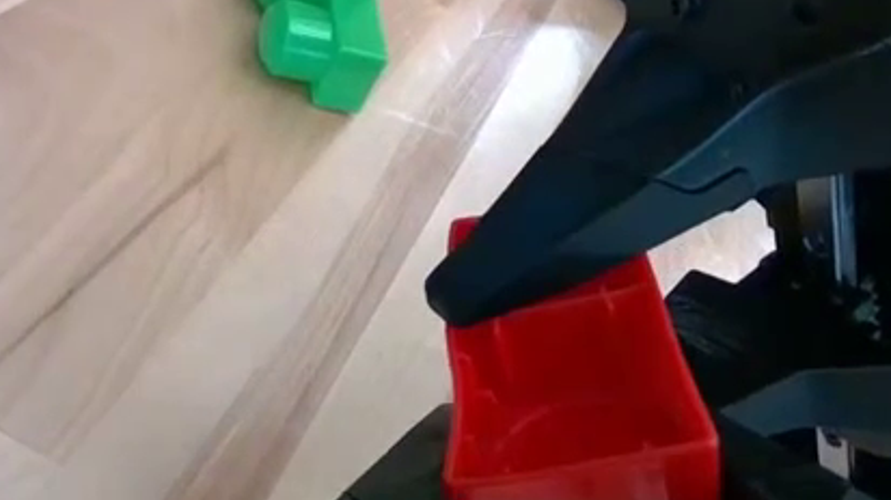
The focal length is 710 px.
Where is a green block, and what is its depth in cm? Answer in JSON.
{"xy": [322, 46], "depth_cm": 24.9}
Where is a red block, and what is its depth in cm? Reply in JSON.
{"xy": [585, 457], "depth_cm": 8.3}
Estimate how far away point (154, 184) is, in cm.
21.4
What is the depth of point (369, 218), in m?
0.264
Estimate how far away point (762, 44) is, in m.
0.108
